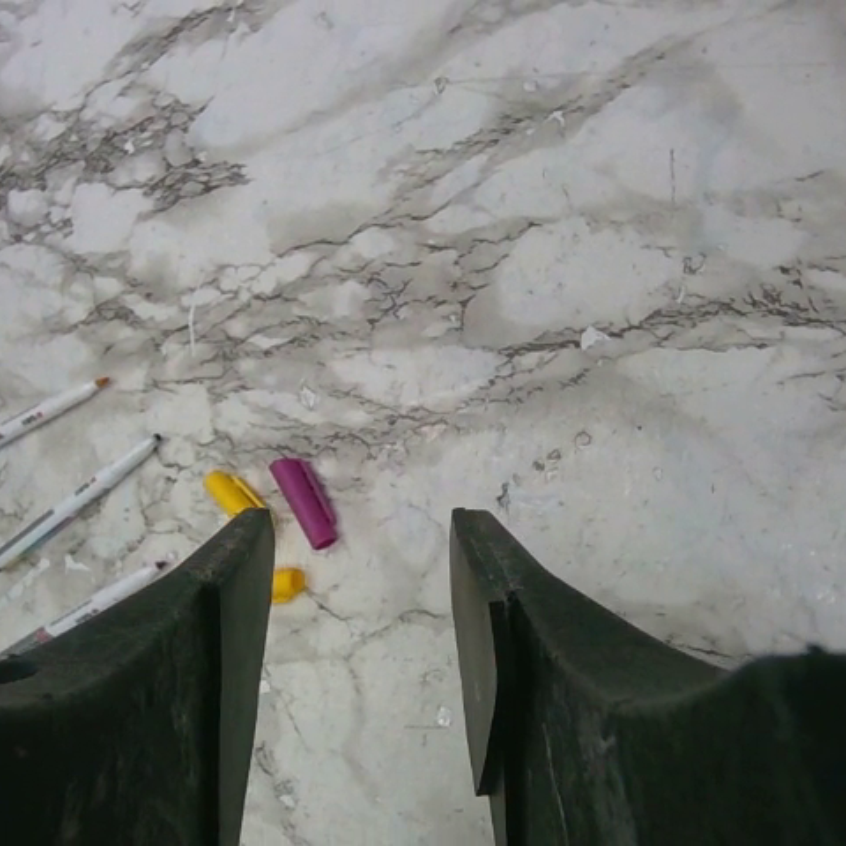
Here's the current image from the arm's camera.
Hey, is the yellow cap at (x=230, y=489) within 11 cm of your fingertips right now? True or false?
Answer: False.
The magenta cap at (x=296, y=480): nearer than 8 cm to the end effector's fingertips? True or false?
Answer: False.
